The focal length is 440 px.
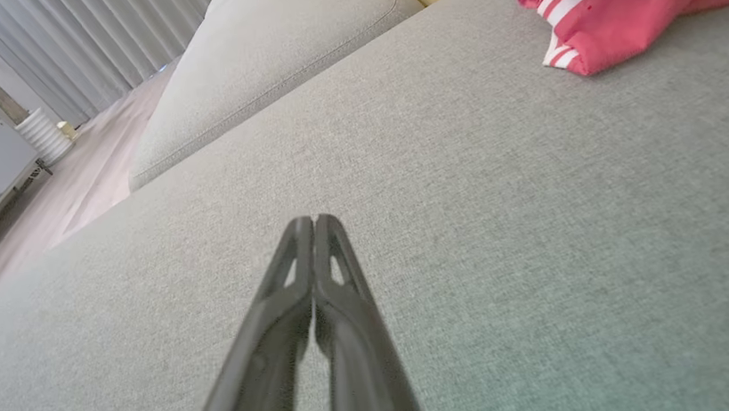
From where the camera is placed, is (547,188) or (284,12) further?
(284,12)

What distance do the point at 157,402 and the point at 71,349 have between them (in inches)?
4.84

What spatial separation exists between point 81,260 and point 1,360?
0.11 metres

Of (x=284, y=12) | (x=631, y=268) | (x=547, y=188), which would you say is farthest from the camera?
(x=284, y=12)

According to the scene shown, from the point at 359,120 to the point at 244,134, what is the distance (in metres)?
0.16

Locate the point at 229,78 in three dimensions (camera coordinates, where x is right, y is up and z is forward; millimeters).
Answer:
(-219, 205, 685)

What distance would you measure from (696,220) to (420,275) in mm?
100

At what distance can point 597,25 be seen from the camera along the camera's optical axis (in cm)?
23.4

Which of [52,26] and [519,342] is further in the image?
[52,26]

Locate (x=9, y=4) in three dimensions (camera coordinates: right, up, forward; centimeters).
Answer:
(-275.9, 156.7, 301.3)

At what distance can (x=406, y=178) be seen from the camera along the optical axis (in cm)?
24.1

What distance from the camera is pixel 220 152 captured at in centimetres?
41.1

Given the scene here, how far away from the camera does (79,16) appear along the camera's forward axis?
3.21 metres

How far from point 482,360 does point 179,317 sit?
177 millimetres

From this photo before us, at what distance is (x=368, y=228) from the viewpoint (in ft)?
0.75

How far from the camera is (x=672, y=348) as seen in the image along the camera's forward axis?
5.69 inches

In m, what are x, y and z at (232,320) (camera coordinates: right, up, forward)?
(-0.071, -0.062, 0.230)

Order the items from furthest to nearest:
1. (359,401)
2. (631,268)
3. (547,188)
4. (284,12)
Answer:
(284,12) > (547,188) > (631,268) > (359,401)

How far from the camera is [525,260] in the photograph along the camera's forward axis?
0.596 feet

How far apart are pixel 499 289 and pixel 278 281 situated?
12.0 cm

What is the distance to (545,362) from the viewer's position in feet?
0.52

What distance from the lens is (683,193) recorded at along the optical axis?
0.564 ft

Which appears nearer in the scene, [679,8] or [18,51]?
[679,8]
